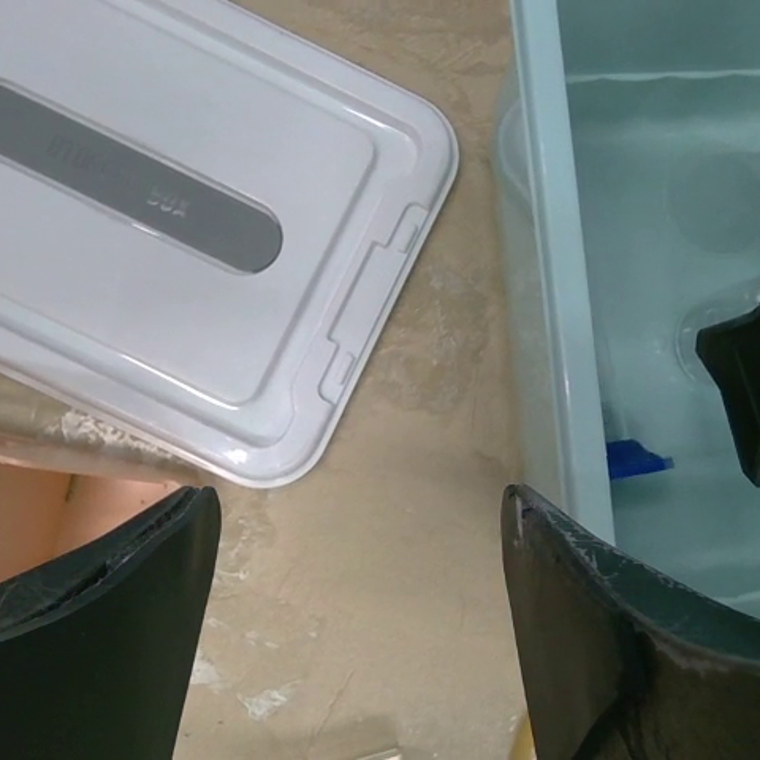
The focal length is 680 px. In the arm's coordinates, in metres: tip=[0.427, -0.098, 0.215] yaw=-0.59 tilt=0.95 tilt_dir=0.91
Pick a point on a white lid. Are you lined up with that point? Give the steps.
White lid: at (105, 186)
Going straight down, the gripper lands at: (339, 483)
Offset right in the picture ≈ -0.115 m
Offset up in the picture ≈ 0.142 m
Picture right, in the arm's axes = (cos(yaw), sin(yaw)) = (cos(-0.59), sin(-0.59)) = (0.831, -0.556)
Picture up, in the arm's axes = (-sin(yaw), cos(yaw)) = (0.556, 0.831)
Move = offset right · picture right + offset up · picture up = -0.115 · (0.831, -0.556) + 0.142 · (0.556, 0.831) = (-0.017, 0.182) m
New position = tip + move = (0.427, -0.098) + (-0.017, 0.182) = (0.410, 0.084) m
Length of the move = √((-0.017)² + 0.182²) = 0.183 m
Lined up (within 0.02 m)? 0.183 ≥ 0.02, so no
